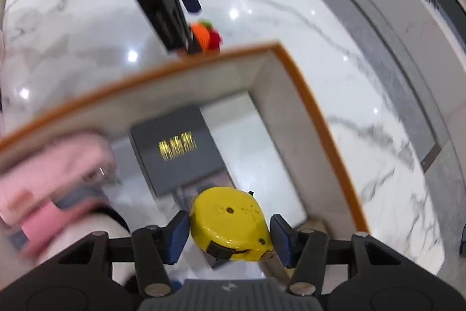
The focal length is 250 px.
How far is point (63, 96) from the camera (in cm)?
24.5
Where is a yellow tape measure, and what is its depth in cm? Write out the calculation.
Position in the image: (230, 223)
Endpoints: (190, 224), (266, 224)
Size in the image = 266 - 190 = 76 px
Actual size ≈ 4.0 cm
Depth = focal length * actual size / size in the image = 250 * 4.0 / 76 = 13.2 cm
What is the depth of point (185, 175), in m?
0.215
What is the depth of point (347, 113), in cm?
35.0
